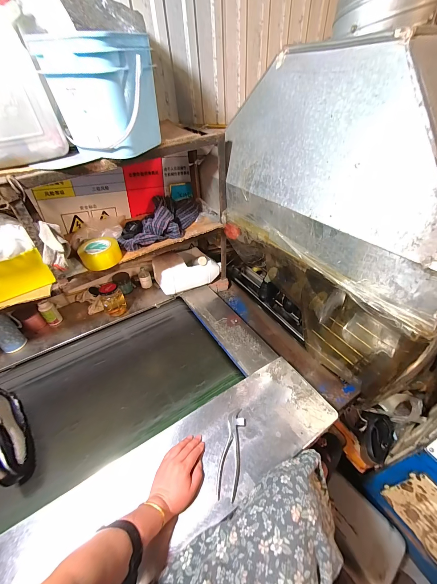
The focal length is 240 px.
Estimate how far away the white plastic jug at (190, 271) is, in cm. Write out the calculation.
Edges: (156, 282), (221, 263)
Physical span ≈ 30.4 cm
Span in the image = √((221 − 156)² + (282 − 263)²) = 68 px
Depth = focal length × physical span ÷ span in the image = 240 × 30.4 ÷ 68 = 107.3 cm
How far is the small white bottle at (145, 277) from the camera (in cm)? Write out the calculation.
Edges: (142, 267), (148, 289)
Physical span ≈ 10.0 cm
Span in the image = √((148 − 142)² + (289 − 267)²) = 23 px
Depth = focal length × physical span ÷ span in the image = 240 × 10.0 ÷ 23 = 104.3 cm
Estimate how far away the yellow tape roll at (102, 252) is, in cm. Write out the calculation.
Edges: (77, 254), (122, 254)
Physical span ≈ 14.7 cm
Span in the image = 122 − 77 = 45 px
Depth = focal length × physical span ÷ span in the image = 240 × 14.7 ÷ 45 = 78.4 cm
